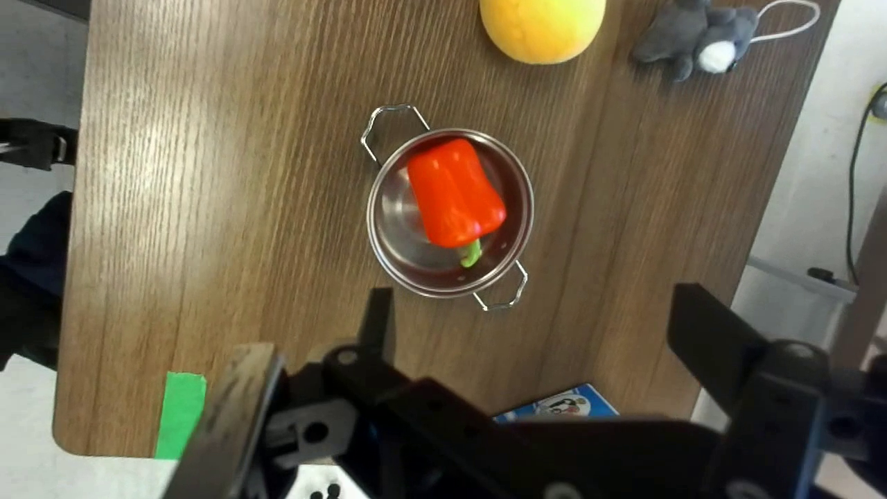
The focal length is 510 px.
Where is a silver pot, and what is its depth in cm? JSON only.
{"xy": [420, 264], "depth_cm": 32.0}
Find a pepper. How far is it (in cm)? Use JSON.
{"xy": [460, 203], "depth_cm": 27.8}
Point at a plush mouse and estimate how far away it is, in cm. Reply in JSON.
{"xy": [725, 40], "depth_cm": 27.3}
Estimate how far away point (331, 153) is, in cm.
29.7
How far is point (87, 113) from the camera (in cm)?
26.2
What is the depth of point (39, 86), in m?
0.806
